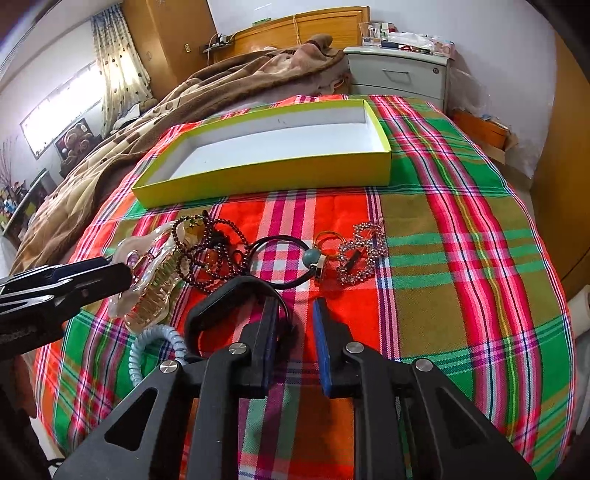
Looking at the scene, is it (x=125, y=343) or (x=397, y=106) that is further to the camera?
(x=397, y=106)

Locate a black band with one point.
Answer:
(229, 292)

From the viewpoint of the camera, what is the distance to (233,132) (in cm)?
30.0

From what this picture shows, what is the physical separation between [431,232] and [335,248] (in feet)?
0.25

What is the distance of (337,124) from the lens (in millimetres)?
270

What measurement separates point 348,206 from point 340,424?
0.490 ft

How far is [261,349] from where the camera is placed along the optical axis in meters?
0.08

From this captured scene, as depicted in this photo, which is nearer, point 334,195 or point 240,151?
point 334,195

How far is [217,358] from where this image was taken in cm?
6.9

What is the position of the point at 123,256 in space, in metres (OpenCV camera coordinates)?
(-0.127, 0.007, 0.135)

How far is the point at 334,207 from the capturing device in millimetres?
175

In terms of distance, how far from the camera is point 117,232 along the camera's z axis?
0.22 meters

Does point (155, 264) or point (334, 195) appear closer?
point (155, 264)

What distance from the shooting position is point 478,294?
0.353 ft

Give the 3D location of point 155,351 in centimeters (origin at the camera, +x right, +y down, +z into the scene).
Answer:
(-9.5, 7.1, 12.3)

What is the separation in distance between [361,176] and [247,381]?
0.550ft

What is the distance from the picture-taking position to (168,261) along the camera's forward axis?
14.0 cm

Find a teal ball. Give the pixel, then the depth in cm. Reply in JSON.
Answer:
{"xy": [312, 257], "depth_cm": 14.0}
